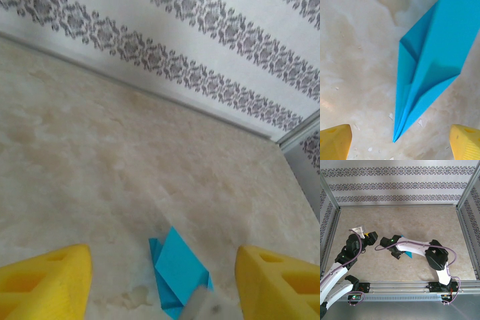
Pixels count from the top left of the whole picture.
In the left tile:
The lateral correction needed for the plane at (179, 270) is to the right.
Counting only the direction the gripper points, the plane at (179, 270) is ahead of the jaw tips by 20.2 cm.
